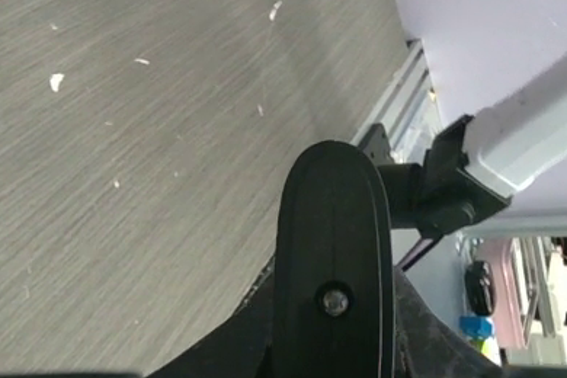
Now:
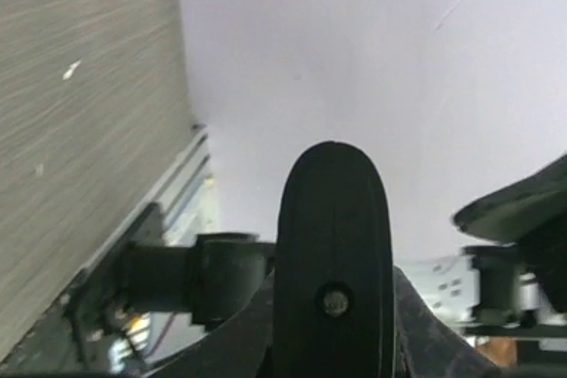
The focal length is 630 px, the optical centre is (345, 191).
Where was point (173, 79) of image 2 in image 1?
out of view
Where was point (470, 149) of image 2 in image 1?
out of view
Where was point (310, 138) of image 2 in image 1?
[531, 33]
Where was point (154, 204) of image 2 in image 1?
[377, 125]
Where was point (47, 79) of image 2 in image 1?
[253, 24]
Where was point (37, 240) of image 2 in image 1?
[268, 174]
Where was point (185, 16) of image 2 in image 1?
out of view
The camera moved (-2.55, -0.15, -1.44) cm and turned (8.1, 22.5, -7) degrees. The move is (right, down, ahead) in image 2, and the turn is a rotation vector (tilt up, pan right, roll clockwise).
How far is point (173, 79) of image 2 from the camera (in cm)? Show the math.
Match in image 1: out of view, so can't triangulate
Estimated depth ≈ 72.2 cm
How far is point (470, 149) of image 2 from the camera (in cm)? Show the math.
Match in image 1: out of view, so can't triangulate
Estimated depth ≈ 82.1 cm
